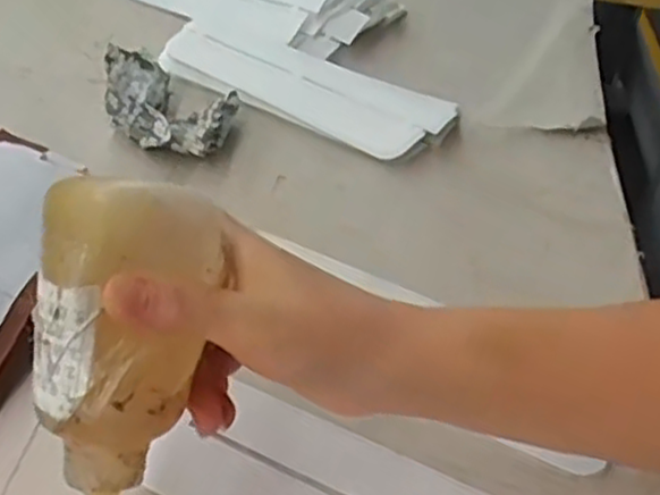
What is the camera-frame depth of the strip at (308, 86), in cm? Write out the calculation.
Edge pixels: (169, 39), (443, 135)
Actual size parallel to the image plane ≈ 21.5 cm
Apparent size = sqrt((443 - 169)^2 + (135 - 39)^2) = 290 px
Focal length ≈ 810 px
Depth = focal length * actual size / apparent size = 810 * 21.5 / 290 = 60.1 cm
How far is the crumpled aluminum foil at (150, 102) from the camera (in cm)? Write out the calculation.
Edge pixels: (104, 57), (237, 112)
Actual size parallel to the image plane ≈ 10.0 cm
Apparent size = sqrt((237 - 104)^2 + (112 - 57)^2) = 144 px
Depth = focal length * actual size / apparent size = 810 * 10.0 / 144 = 56.2 cm
